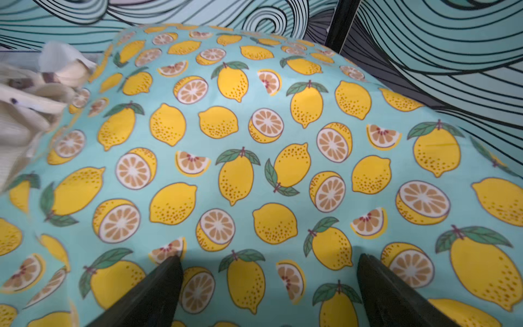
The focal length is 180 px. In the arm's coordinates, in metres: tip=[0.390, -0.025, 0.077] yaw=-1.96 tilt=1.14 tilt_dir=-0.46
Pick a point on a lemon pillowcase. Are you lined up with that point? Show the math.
Lemon pillowcase: pixel (254, 142)
Spot straight below the gripper: (264, 267)
Offset right in the picture ≈ -0.010 m
Offset up in the picture ≈ 0.059 m
Picture right, in the arm's axes = (cos(yaw), sin(yaw)) = (cos(-1.96), sin(-1.96)) = (-0.379, -0.925)
Picture up, in the arm's axes = (-sin(yaw), cos(yaw)) = (0.925, -0.379)
Move = offset right · picture right + offset up · picture up = -0.010 · (-0.379, -0.925) + 0.059 · (0.925, -0.379) = (0.058, -0.013) m
Goal = tip + move = (0.390, -0.025) + (0.058, -0.013) = (0.448, -0.038) m
Distance to move = √(0.058² + (-0.013)²) = 0.059 m
Lined up (within 0.02 m)? 0.059 ≥ 0.02, so no
